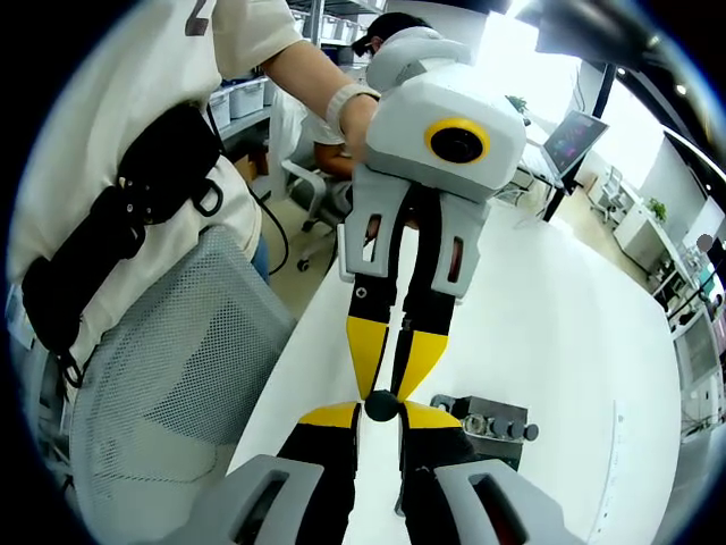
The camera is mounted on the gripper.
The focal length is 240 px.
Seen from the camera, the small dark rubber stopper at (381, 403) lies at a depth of 113 millimetres.
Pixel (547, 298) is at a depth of 358 millimetres.
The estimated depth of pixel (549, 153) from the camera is 539 millimetres.
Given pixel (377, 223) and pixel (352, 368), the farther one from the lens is pixel (352, 368).
